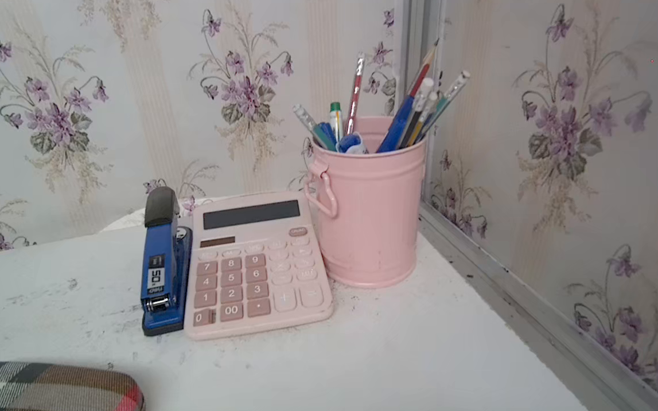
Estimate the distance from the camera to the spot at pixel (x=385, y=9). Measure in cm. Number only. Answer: 54.0
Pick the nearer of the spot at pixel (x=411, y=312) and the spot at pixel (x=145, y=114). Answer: spot at pixel (x=411, y=312)
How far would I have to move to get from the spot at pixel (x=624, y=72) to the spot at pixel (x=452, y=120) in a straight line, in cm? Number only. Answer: 19.0
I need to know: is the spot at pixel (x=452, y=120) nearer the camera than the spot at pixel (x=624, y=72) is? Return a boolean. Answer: False
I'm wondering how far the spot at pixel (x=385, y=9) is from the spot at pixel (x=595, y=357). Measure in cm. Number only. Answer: 43.8
